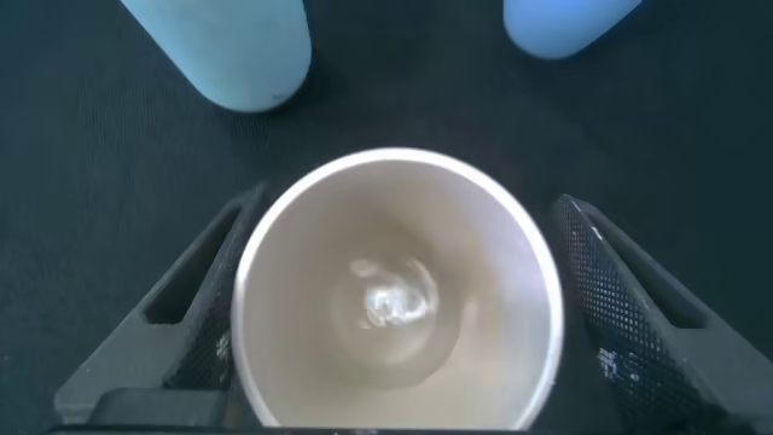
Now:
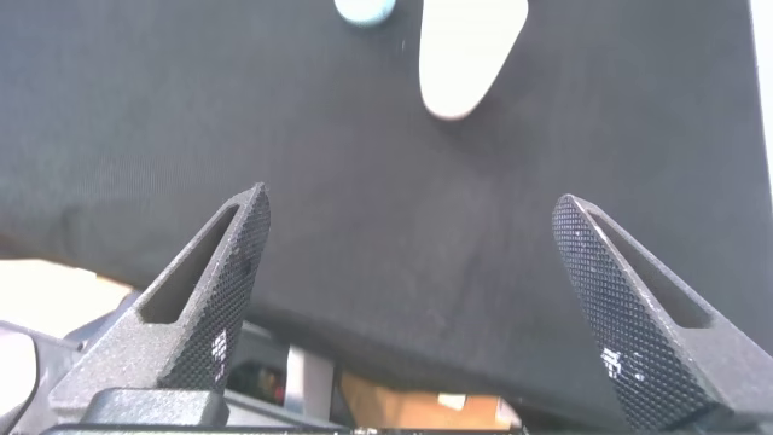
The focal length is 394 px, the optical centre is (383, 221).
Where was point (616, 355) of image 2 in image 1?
on the gripper
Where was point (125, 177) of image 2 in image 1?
out of view
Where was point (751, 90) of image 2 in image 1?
out of view
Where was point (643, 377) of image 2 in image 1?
on the gripper
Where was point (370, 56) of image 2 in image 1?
[236, 175]
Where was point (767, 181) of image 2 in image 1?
out of view
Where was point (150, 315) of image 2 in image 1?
on the gripper
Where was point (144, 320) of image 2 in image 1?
on the gripper
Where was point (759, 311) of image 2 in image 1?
out of view
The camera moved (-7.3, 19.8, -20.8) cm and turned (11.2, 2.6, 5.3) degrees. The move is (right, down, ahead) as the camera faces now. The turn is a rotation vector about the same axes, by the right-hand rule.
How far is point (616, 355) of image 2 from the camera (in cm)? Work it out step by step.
Match in image 1: it moves with the camera, so can't triangulate
Depth by eye: about 9.6 cm
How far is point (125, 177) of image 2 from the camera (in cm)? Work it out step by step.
Match in image 1: out of view, so can't triangulate
Depth by eye: about 34.2 cm
